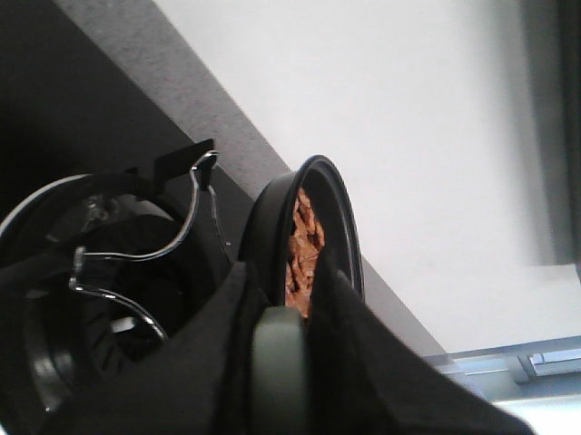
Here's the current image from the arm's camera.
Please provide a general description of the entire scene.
The photo shows a tilted, close view of a dark surface beside a large pale area. A round black container holding reddish-brown pieces stands near the centre, with dark curved shapes and thin, shiny bent pieces to its left. A blurred, dark form with a greyish-green part occupies the bottom of the view.
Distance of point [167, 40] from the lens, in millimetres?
406mm
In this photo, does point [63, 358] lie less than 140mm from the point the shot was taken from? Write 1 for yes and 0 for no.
0
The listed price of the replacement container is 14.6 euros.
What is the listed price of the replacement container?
The listed price is 14.6 euros.
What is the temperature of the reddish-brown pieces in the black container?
The temperature of those pieces cannot be determined from the photo.
